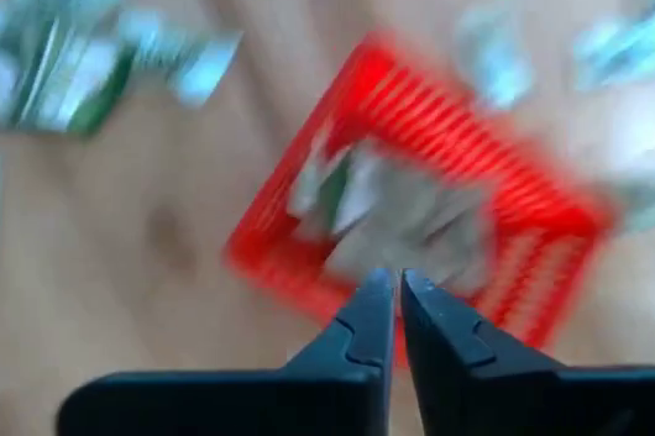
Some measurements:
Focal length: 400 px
The separation between the fingertips and the red basket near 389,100 measures twelve centimetres.
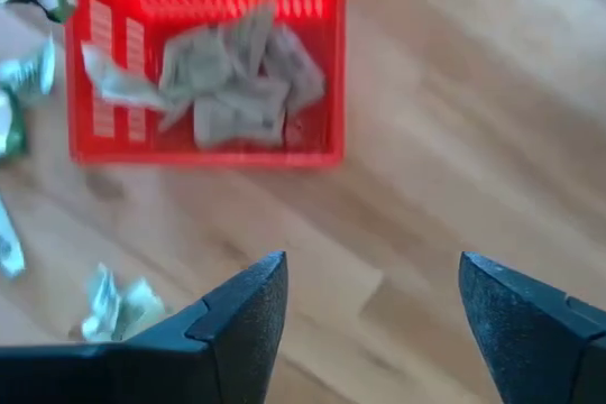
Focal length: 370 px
The separation between the fingertips and the green packet near 2,125 measures thirty centimetres.
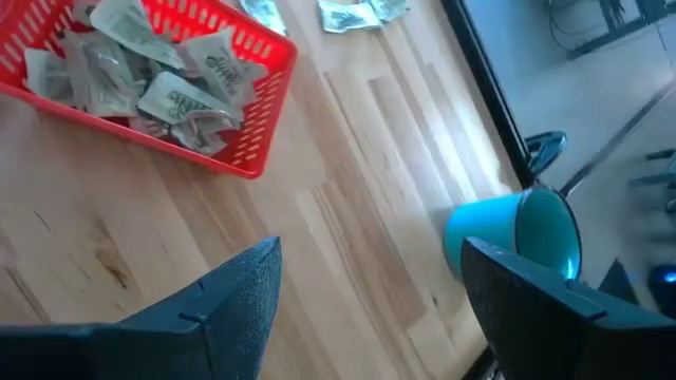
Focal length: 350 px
The separation between the fingertips and the red basket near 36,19 measures twenty-four centimetres.
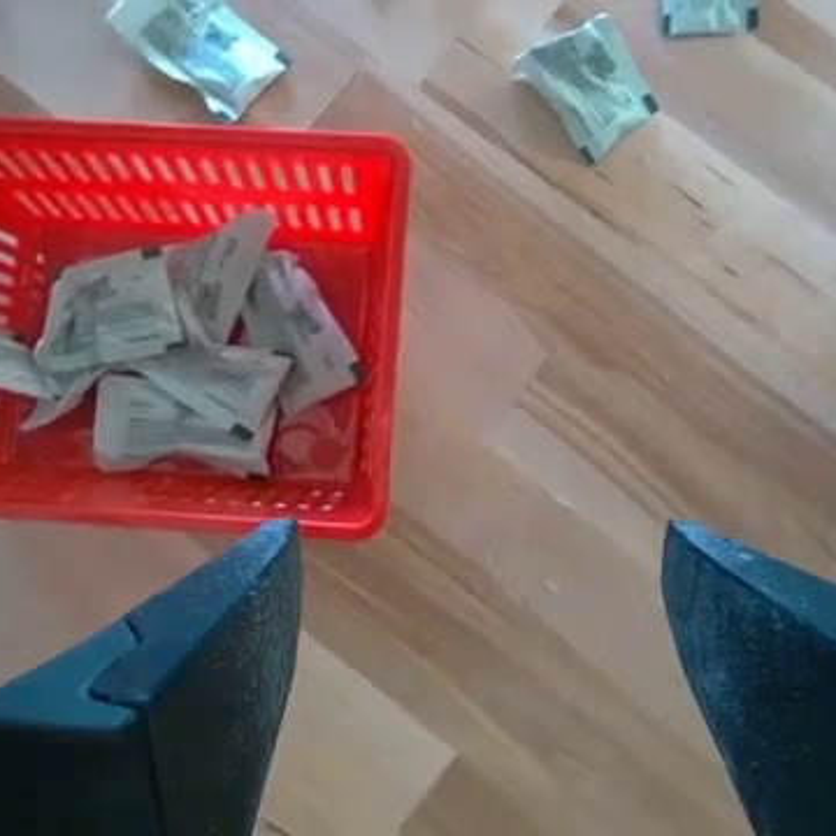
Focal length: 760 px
The separation between the fingertips and the red basket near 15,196 measures twenty-two centimetres.
